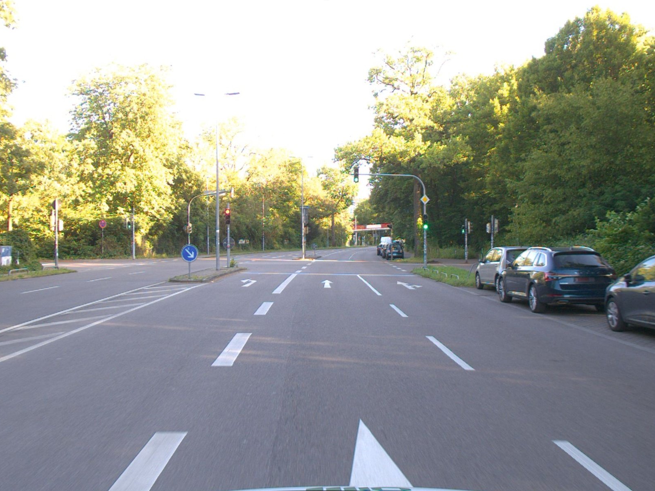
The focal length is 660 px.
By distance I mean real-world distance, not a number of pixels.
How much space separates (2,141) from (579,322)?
28134mm

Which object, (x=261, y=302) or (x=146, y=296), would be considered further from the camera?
(x=146, y=296)

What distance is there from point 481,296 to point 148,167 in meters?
39.1

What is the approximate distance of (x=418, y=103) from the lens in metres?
53.2

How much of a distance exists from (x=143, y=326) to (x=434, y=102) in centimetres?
4931

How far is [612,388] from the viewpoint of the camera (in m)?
7.29

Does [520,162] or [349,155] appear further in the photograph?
[349,155]

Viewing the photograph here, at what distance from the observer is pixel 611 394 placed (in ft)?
23.0

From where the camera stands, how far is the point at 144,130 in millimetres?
52489

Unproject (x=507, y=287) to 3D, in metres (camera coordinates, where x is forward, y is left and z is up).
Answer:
(18.41, -4.99, -1.12)

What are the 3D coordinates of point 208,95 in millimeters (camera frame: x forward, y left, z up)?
(33469, 6051, 7265)

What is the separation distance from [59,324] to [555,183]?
26.1m

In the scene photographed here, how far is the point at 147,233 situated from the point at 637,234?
45.3 metres

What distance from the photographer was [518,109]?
4185cm

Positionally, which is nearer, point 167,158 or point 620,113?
point 620,113

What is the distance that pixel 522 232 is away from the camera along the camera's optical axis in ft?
104

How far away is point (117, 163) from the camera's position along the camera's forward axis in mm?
53394

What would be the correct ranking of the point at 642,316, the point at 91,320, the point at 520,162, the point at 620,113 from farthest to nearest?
the point at 520,162
the point at 620,113
the point at 91,320
the point at 642,316

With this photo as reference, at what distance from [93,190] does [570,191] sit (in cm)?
3727

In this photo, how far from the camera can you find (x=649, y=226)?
20764mm

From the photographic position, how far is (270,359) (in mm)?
8790

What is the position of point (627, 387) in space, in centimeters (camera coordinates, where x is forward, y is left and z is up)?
(744, -336, -151)

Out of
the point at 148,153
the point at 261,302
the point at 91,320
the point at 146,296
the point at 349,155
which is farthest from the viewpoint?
the point at 349,155
